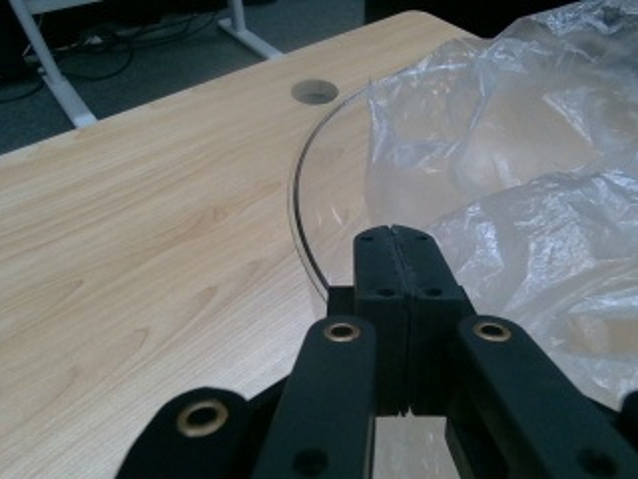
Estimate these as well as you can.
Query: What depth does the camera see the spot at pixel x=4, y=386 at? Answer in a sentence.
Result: Its depth is about 259 mm.
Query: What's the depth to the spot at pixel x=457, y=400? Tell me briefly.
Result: Roughly 76 mm.
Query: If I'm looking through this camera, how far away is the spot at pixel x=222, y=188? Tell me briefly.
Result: 364 mm.
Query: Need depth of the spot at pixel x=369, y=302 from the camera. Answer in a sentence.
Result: That's 81 mm.
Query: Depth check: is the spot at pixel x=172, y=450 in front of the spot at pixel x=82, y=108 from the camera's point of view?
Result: Yes
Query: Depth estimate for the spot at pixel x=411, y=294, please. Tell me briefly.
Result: 82 mm from the camera.
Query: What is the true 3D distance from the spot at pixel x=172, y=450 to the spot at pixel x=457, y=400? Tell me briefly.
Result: Roughly 49 mm.
